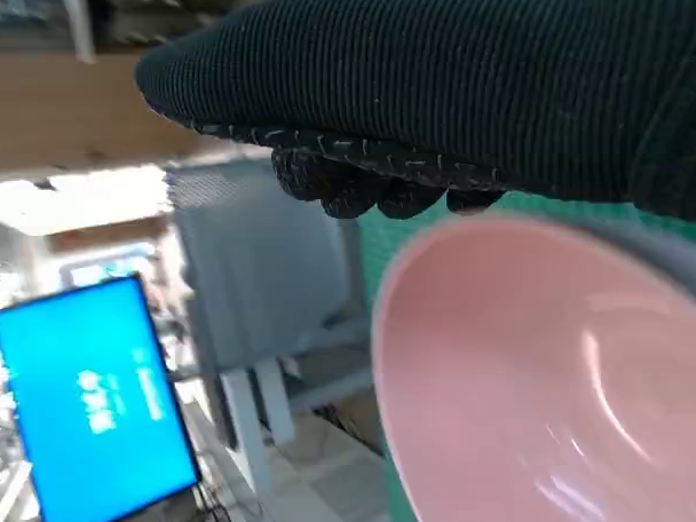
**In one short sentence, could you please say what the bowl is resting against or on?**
The bowl is on a green textured surface.

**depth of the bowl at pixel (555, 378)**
16cm.

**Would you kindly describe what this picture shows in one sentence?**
A black, ribbed, glove-like gripper reaches in from the top above a shiny pink bowl on a green surface, with a lit blue screen and a cluttered room blurred in the background.

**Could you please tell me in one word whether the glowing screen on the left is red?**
No

